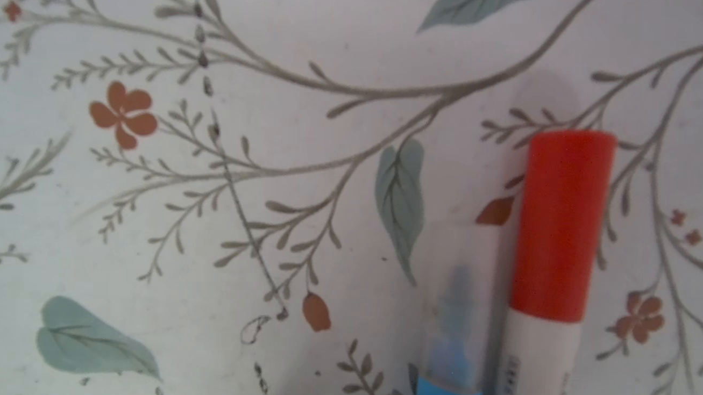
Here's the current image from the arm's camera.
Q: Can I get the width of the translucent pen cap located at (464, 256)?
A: 1.6 cm
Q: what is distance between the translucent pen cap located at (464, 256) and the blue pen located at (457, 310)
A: 1.3 cm
